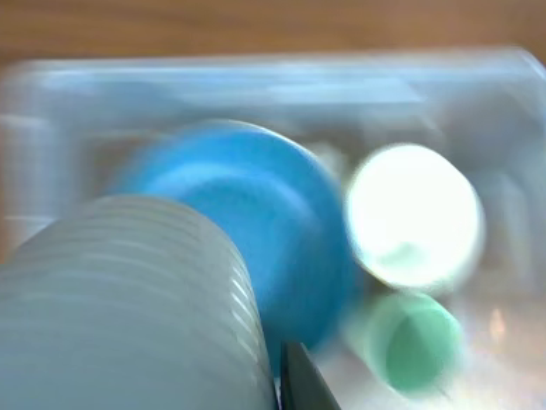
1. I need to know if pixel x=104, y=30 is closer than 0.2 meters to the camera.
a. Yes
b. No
b.
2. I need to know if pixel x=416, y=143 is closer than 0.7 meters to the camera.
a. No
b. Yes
b.
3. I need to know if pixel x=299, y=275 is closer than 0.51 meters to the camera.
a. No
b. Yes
b.
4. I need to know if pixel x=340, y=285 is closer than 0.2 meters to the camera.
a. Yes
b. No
b.
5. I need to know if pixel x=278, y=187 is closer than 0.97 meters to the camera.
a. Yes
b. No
a.
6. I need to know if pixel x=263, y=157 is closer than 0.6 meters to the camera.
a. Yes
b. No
a.
